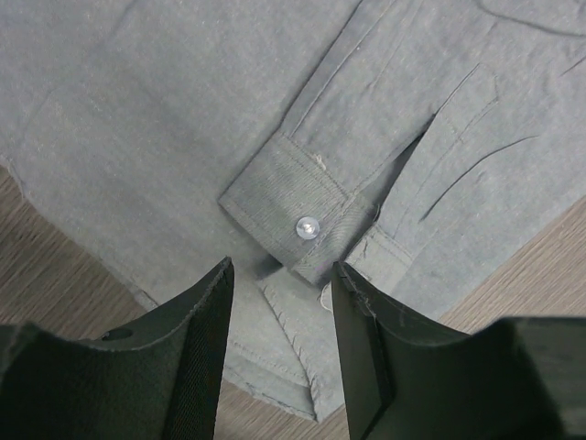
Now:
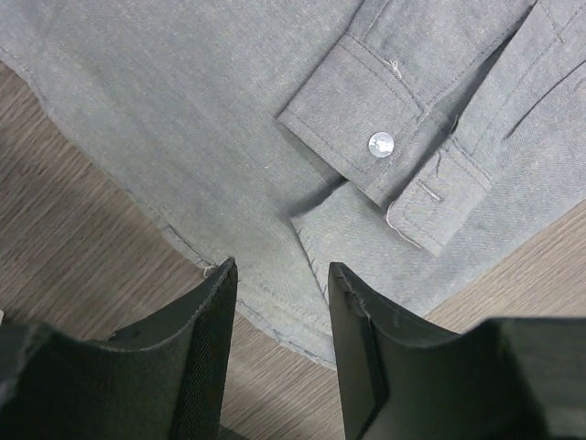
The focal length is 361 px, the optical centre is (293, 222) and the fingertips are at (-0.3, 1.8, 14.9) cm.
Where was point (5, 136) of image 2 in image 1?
[1, 206]
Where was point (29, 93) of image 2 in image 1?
[10, 178]
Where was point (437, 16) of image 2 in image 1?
[356, 118]
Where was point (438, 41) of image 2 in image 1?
[358, 139]
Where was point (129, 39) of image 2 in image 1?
[100, 129]
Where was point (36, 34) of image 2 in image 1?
[16, 128]
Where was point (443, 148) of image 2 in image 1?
[369, 234]
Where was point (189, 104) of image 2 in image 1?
[156, 180]
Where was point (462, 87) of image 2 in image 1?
[382, 178]
